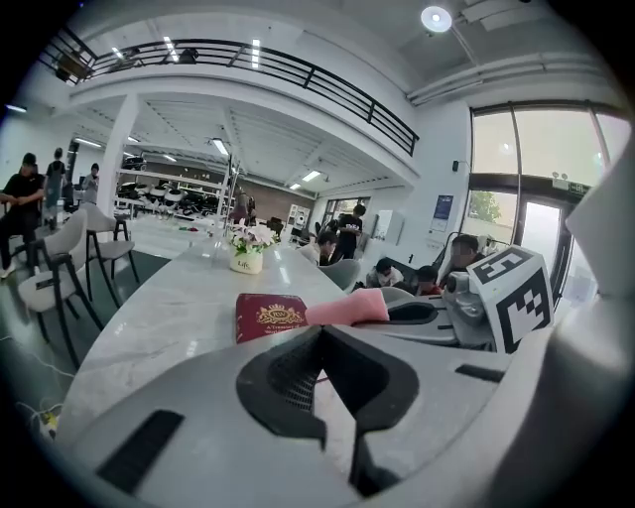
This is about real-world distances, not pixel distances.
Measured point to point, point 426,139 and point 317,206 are 3.85 metres apart.
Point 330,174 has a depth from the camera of 4.34 metres.
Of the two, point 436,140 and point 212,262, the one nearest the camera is point 212,262.
